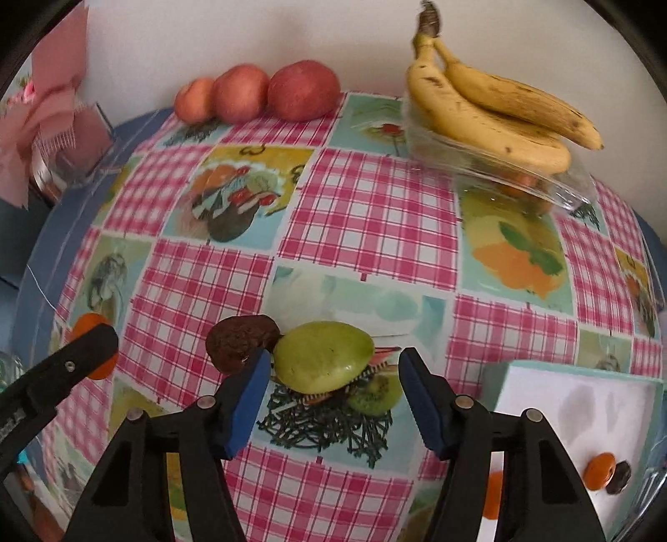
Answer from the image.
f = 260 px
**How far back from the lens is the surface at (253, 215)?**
6.9 inches, roughly.

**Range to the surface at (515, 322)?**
Depth: 5.2 inches.

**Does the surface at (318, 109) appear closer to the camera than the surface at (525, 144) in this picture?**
no

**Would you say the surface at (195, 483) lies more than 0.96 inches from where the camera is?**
yes

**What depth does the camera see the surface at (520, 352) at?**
The surface at (520, 352) sits about 5.0 inches away.

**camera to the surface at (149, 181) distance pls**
About 8.1 inches from the camera.

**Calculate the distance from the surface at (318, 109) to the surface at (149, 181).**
Close to 7.6 inches.

